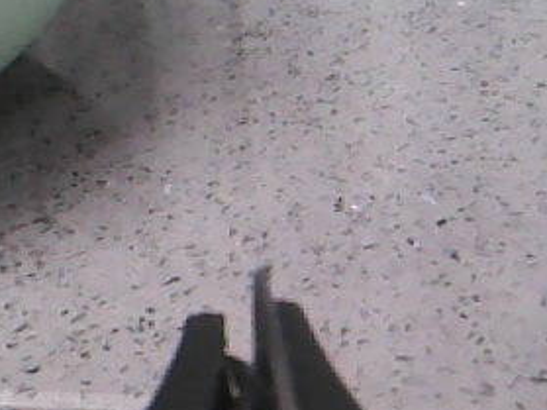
> Camera-to-surface at (320, 30) range?
11.7 inches
> Range to the surface at (214, 365)?
3.9 inches
> What's the distance between the surface at (304, 322) and the surface at (342, 238)?
4.4 inches
> I'd like to know the distance between the surface at (530, 257) and the surface at (500, 67).
3.1 inches
> Is the surface at (500, 67) at less than 20 inches from the camera?
Yes
